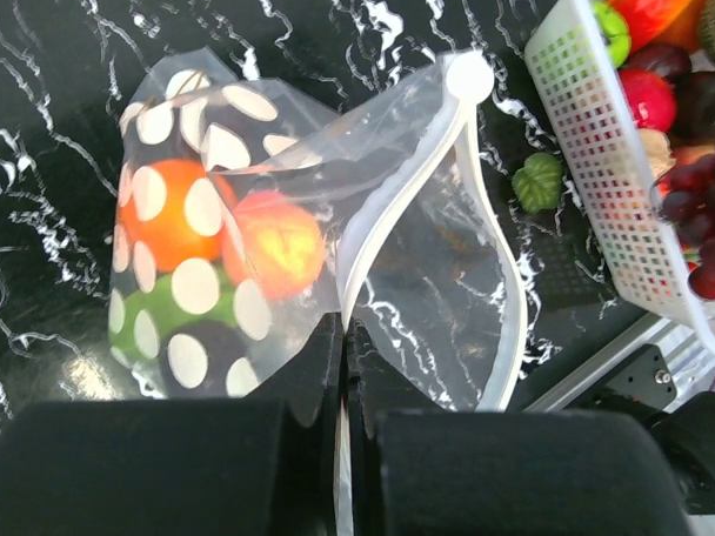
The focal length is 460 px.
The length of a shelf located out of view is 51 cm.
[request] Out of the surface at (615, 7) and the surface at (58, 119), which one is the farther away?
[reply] the surface at (615, 7)
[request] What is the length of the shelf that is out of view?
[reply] The shelf is 51 cm long.
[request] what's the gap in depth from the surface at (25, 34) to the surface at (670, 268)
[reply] ~5.7 centimeters
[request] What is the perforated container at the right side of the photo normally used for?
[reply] Holding or storing items
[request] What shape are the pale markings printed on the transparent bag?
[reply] The markings are round to oval dots.
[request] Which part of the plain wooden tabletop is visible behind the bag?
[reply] None; the surface is black with white marbling.
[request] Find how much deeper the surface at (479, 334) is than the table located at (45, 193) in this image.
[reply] ~11.2 centimeters
